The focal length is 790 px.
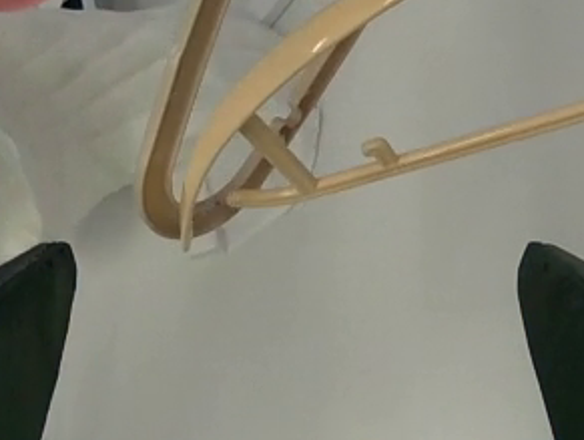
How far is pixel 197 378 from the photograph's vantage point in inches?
28.48

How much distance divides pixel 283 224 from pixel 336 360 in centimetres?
13.6

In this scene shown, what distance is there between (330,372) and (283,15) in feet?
1.179

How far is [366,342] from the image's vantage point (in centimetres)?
65.4

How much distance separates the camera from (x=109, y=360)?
0.780 metres

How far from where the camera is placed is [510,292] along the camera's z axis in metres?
0.606

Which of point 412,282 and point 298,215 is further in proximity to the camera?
point 298,215

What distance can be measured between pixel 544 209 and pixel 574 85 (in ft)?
0.348

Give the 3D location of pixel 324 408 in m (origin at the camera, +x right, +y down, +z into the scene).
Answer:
(0.026, 0.153, 0.657)

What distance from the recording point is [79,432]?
77.4 cm

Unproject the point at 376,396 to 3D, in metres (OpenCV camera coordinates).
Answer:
(0.067, 0.140, 0.637)

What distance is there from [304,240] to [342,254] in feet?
0.135

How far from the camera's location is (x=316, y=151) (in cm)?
72.8

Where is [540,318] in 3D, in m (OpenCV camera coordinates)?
(0.043, 0.017, 0.138)

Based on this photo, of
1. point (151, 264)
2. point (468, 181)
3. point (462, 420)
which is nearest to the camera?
point (462, 420)

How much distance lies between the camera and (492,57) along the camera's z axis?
665mm

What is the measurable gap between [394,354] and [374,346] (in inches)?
0.73

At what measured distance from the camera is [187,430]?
71.5cm

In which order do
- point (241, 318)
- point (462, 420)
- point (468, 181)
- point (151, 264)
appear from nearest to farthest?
point (462, 420)
point (468, 181)
point (241, 318)
point (151, 264)

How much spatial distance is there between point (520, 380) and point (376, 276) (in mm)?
144

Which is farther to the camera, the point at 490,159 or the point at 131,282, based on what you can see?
the point at 131,282

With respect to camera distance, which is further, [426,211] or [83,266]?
[83,266]

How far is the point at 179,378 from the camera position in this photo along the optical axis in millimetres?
733
